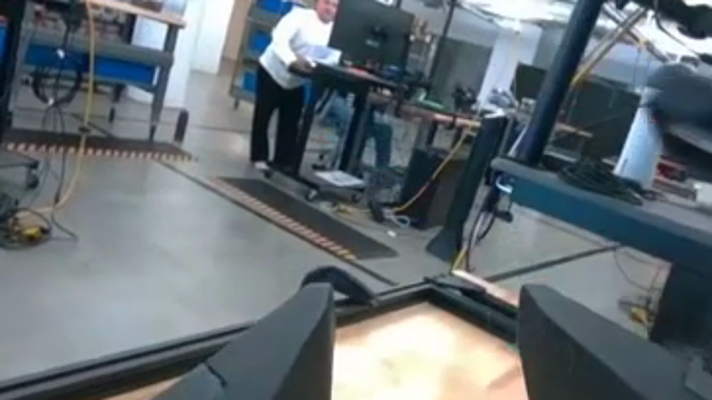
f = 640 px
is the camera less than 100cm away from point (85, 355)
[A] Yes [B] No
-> B
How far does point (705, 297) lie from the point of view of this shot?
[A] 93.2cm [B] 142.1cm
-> A
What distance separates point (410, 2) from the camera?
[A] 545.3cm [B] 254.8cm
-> A
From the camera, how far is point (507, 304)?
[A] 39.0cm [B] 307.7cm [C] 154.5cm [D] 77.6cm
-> D
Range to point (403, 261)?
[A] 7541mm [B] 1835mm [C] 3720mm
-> C
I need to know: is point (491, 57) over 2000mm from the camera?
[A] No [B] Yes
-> B
